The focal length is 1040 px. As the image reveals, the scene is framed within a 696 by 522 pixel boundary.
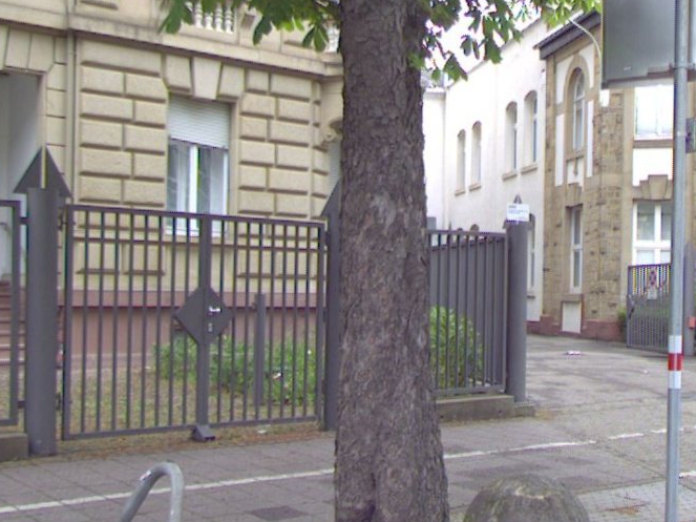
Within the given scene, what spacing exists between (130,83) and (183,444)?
7453 mm

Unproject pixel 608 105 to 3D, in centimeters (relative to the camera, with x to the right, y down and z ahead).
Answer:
(636, -363, 2511)

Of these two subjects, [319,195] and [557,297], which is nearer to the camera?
[319,195]

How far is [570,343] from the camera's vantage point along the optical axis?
75.1 ft

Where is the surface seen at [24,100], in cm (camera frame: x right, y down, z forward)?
(-465, -223, 1541)

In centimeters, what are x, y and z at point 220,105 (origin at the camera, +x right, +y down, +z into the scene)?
(-193, -229, 1624)

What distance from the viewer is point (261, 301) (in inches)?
382

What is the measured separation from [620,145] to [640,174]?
2.73 feet

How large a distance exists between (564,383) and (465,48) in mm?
9285

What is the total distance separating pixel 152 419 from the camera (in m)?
10.0

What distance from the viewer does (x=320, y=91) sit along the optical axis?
681 inches

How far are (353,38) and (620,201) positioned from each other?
21.2 m

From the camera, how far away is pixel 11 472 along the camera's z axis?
7695 millimetres

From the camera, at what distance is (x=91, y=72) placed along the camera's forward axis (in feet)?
48.3

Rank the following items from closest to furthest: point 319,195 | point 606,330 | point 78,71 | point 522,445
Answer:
1. point 522,445
2. point 78,71
3. point 319,195
4. point 606,330

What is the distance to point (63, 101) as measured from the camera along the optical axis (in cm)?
1467

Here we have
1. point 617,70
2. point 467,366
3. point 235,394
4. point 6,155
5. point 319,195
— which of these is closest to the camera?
point 617,70

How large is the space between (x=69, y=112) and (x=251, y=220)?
604cm

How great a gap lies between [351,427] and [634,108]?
21.6 metres

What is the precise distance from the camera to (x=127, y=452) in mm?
8518

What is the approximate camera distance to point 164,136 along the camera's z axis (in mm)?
15379

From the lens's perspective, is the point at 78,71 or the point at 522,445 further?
the point at 78,71
